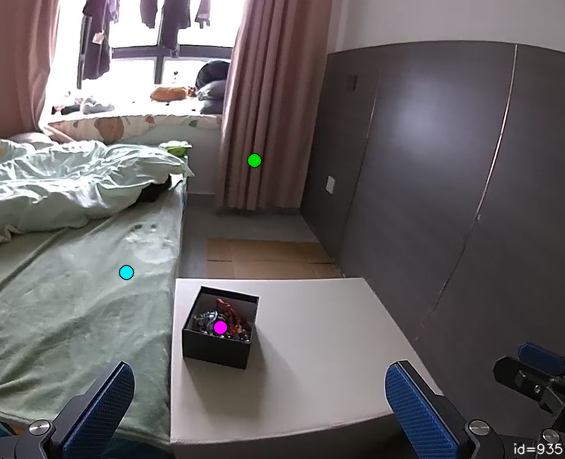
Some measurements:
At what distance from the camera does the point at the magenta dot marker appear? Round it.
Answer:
About 45 cm
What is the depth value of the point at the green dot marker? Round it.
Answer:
About 183 cm
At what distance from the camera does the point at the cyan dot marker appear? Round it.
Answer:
About 58 cm
